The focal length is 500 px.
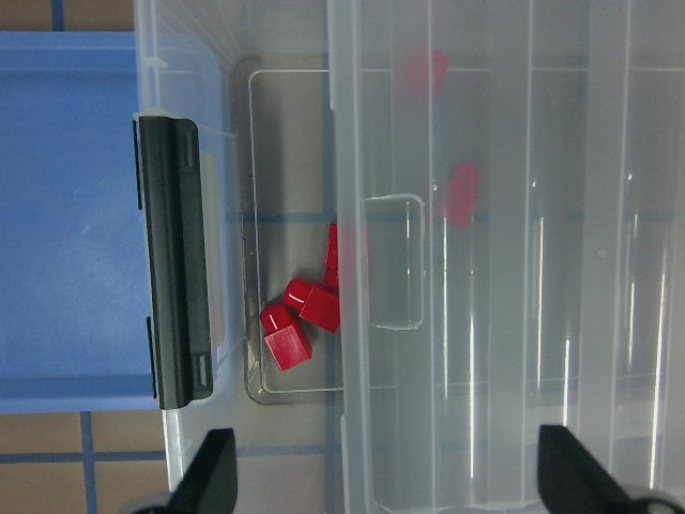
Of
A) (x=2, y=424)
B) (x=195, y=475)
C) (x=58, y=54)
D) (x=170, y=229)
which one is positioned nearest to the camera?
(x=195, y=475)

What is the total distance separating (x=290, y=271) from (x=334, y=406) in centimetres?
14.5

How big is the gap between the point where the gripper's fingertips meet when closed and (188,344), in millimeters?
186

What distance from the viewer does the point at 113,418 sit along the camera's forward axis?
48.9cm

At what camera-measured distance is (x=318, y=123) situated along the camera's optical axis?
46.2 centimetres

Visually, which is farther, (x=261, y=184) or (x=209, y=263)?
(x=261, y=184)

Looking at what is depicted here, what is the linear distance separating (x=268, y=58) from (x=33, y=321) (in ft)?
1.087

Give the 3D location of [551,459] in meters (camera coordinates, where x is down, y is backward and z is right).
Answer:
(0.055, -0.135, 0.056)

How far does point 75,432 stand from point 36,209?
22.0 cm

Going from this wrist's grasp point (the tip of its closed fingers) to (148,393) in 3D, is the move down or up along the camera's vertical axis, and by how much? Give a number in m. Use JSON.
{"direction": "down", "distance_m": 0.071}

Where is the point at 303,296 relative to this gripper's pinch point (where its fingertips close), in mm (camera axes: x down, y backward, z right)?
(-24, -293, -51)

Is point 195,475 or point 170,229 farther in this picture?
point 170,229

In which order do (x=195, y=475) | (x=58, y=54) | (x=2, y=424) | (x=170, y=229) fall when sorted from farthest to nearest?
1. (x=2, y=424)
2. (x=58, y=54)
3. (x=170, y=229)
4. (x=195, y=475)

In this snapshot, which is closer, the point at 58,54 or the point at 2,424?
the point at 58,54

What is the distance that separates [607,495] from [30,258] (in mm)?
501

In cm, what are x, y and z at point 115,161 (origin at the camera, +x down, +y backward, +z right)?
(-9.0, -45.5, -21.1)

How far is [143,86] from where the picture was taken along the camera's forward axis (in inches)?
11.52

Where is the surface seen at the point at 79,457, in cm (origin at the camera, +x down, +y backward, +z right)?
(19.8, -49.3, -26.5)

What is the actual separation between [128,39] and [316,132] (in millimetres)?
177

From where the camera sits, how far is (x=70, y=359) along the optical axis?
478 mm

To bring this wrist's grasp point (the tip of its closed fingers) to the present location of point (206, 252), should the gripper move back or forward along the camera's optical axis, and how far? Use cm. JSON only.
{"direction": "forward", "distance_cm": 15.6}

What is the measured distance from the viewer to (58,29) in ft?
1.440

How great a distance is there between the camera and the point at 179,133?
29.4 cm

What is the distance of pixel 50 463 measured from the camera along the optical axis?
49.2 centimetres

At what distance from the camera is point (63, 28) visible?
1.441 ft

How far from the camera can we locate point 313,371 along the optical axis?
0.494m

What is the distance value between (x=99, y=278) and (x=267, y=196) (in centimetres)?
17.7
